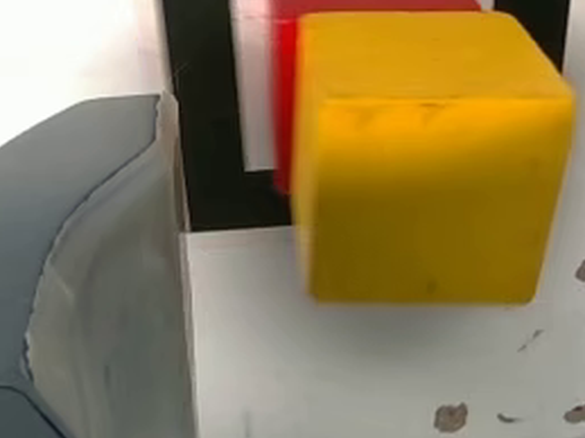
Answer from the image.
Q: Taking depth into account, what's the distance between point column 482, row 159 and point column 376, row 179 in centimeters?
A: ~1.7cm
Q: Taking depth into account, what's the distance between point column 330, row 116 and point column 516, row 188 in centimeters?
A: ~3.3cm
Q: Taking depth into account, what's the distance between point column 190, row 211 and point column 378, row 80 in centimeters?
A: ~10.7cm
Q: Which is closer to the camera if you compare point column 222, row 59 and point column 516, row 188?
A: point column 516, row 188
